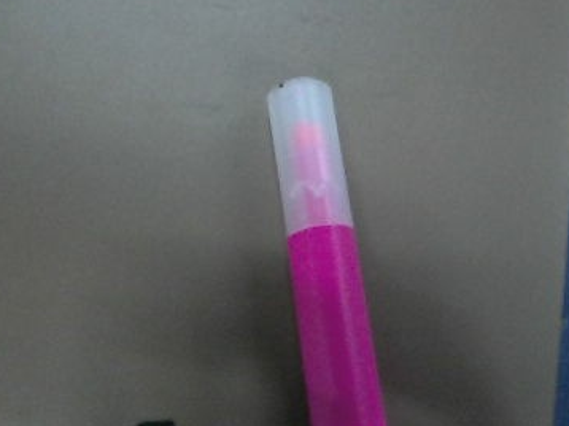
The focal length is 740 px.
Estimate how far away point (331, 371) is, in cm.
15.5
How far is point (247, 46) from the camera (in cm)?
18.9
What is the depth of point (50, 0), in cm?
18.9
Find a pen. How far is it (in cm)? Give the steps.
Position in the image: (332, 313)
Endpoints: (298, 326), (367, 316)
Apparent size = sqrt((367 - 298)^2 + (326 - 316)^2) = 70 px
Physical size: about 1.5 cm
Depth = focal length * physical size / apparent size = 740 * 1.5 / 70 = 15.9 cm
